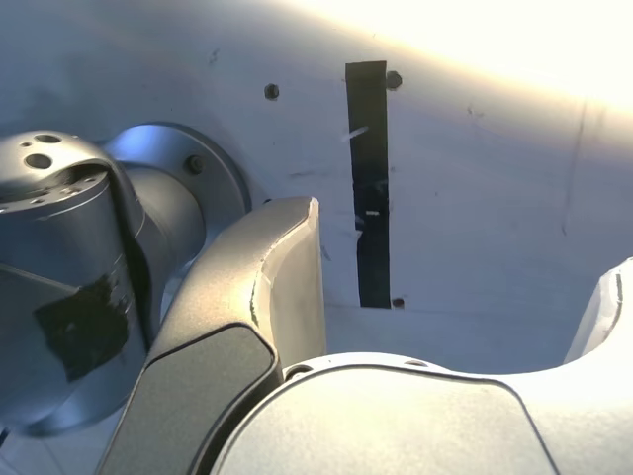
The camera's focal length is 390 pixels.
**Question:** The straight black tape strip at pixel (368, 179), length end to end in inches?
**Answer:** 5.9 inches

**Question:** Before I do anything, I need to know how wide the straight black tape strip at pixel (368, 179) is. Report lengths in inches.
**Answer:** 0.8 inches

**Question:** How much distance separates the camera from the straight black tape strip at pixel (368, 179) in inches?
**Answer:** 8.7 inches

